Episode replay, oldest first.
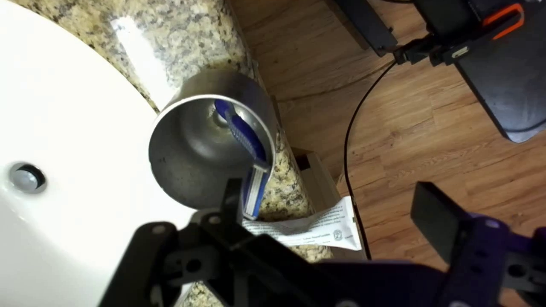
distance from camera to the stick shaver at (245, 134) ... 8.7 inches.
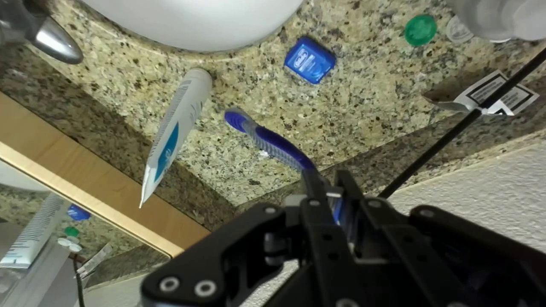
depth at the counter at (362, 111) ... 16.8 inches.
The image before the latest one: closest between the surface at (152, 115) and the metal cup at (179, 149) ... The metal cup at (179, 149).
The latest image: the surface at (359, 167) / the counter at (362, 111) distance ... 3.4 inches.
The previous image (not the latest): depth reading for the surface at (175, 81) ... 11.3 inches.
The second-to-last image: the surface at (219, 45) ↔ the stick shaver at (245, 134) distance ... 4.0 inches.
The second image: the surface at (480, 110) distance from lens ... 12.0 inches.
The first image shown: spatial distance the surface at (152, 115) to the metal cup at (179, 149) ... 3.1 inches.
